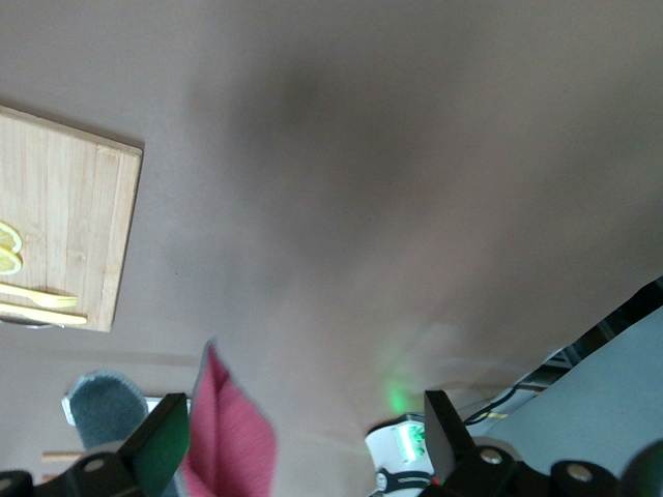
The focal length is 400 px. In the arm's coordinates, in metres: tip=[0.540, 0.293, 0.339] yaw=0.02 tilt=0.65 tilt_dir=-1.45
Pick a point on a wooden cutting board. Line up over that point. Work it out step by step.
Wooden cutting board: at (67, 178)
Spot straight below the gripper: (293, 83)
Error right in the image: about -0.252 m
Error up in the image: about -0.083 m
Image right, in the arm's axes = (cos(yaw), sin(yaw)) = (cos(0.02), sin(0.02)) = (1.000, 0.020)
Image up, in the arm's axes = (-sin(yaw), cos(yaw)) = (-0.020, 1.000)
Move = error right * image right + error up * image up = -0.252 * (1.000, 0.020) + (-0.083) * (-0.020, 1.000) = (-0.250, -0.088) m
Target = tip + move = (0.540, 0.293) + (-0.250, -0.088) = (0.290, 0.205) m
Length of the move = sqrt((-0.250)^2 + (-0.088)^2) = 0.265 m
Lined up to begin with (within 0.02 m)? 0.265 >= 0.02, so no
